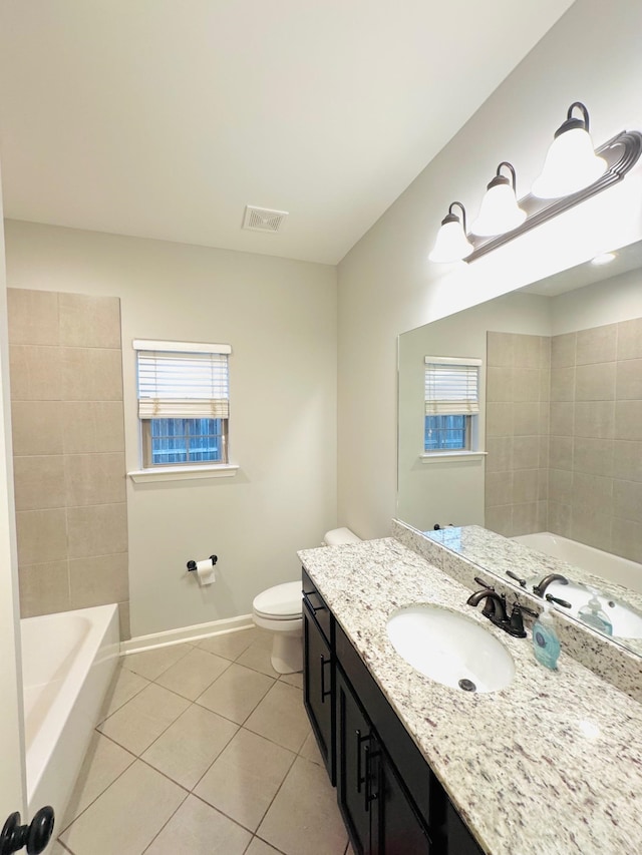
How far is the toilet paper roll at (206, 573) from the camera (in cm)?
234.0
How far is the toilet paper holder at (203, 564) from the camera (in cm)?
233.4
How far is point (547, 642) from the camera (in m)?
0.94
